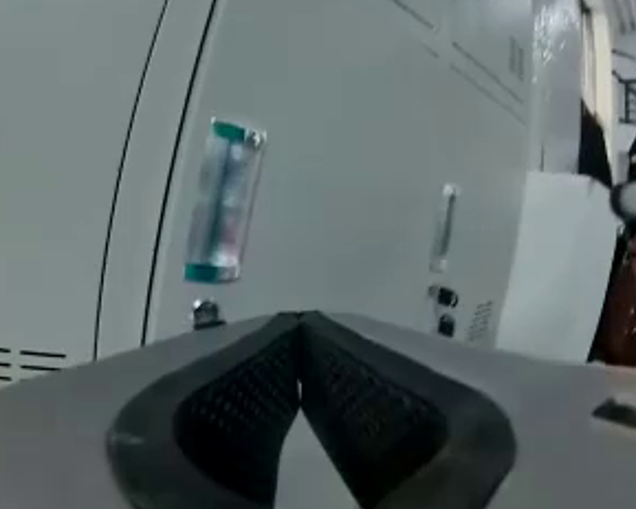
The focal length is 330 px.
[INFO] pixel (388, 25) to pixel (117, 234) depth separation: 0.081 metres
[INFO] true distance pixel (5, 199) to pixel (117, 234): 0.071 metres
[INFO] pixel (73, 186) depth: 0.165 metres
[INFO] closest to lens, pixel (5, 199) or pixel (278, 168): pixel (5, 199)
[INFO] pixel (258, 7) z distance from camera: 0.194 metres
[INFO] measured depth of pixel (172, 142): 0.192 metres
